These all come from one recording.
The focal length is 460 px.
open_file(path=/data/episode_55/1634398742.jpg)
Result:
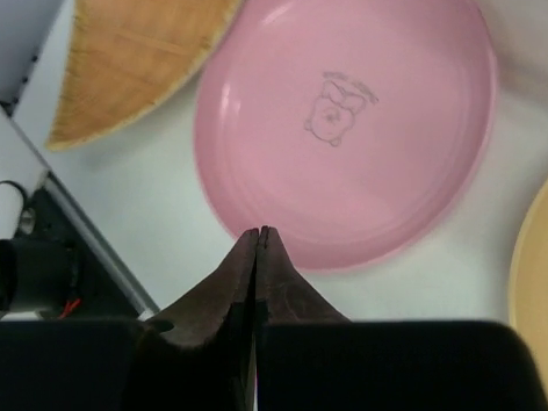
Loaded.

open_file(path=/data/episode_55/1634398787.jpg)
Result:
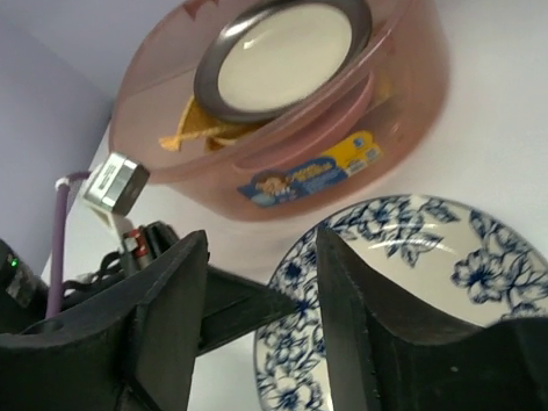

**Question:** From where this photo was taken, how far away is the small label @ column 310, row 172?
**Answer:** 43.5 centimetres

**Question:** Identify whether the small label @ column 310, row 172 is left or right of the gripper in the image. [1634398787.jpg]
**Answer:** right

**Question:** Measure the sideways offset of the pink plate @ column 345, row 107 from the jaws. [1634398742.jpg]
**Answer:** right 4.9 centimetres

